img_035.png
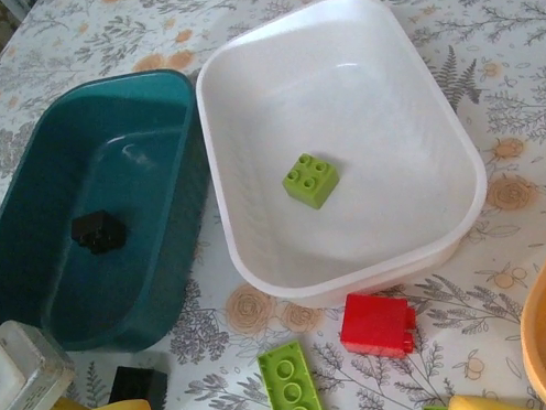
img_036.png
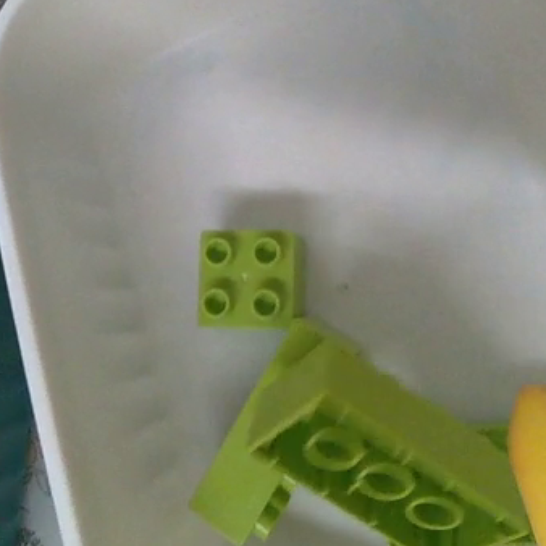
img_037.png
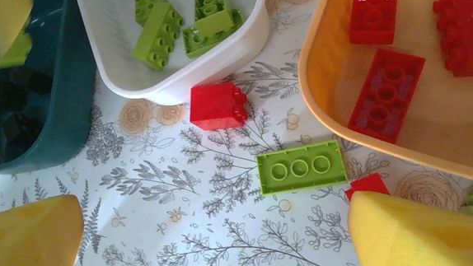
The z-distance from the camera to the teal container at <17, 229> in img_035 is fourteen inches.
